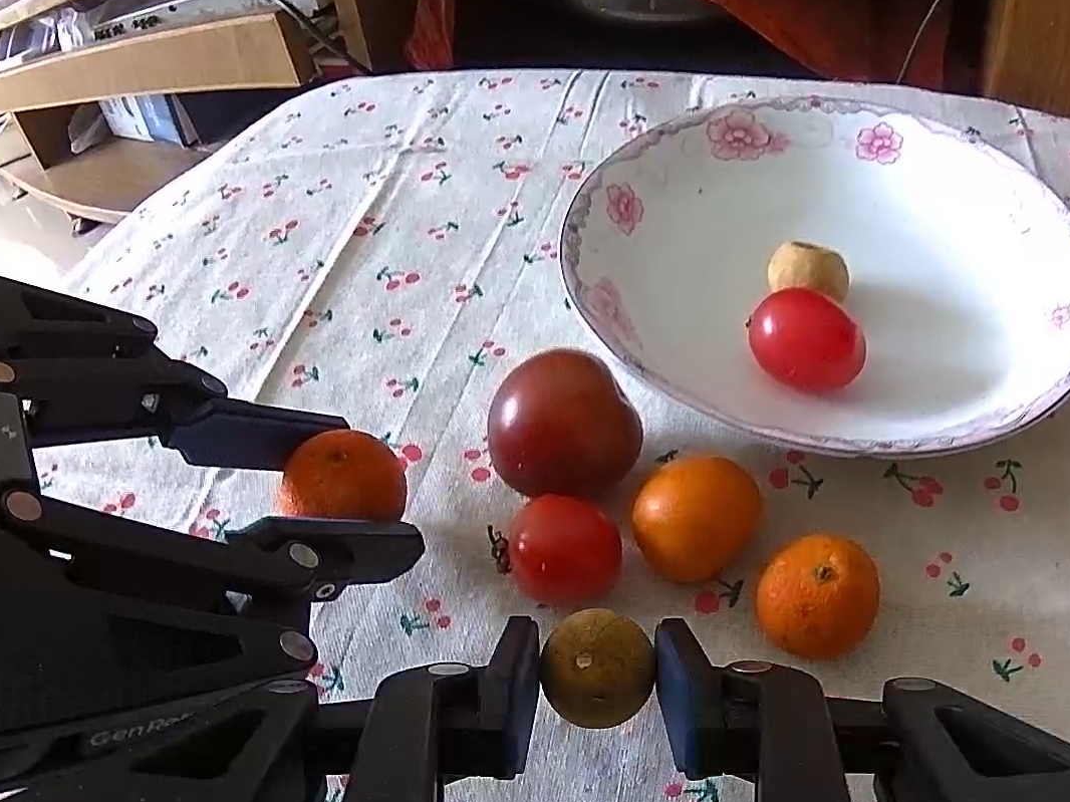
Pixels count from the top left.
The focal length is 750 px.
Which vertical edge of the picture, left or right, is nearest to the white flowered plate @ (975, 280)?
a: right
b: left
a
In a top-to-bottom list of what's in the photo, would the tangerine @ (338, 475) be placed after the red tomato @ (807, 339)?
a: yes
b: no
a
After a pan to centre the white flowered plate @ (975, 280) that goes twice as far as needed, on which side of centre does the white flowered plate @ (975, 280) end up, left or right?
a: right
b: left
b
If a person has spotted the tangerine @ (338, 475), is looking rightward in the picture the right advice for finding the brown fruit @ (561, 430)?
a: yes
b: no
a
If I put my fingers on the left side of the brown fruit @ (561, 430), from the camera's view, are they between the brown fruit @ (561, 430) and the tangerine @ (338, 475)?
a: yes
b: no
a
